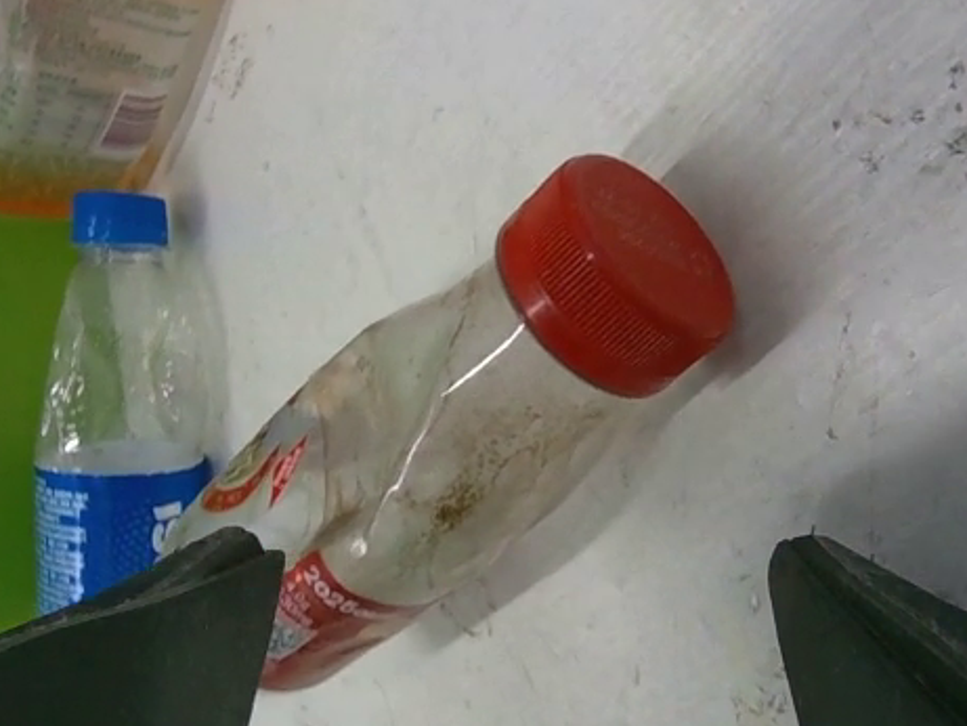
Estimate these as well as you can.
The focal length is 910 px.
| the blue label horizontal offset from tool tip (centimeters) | left by 14.3 |
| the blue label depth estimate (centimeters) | 30.4 |
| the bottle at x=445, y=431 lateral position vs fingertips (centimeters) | left by 1.4 |
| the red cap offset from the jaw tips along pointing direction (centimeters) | 2.7 |
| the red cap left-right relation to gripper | right |
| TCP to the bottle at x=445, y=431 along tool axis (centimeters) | 2.5 |
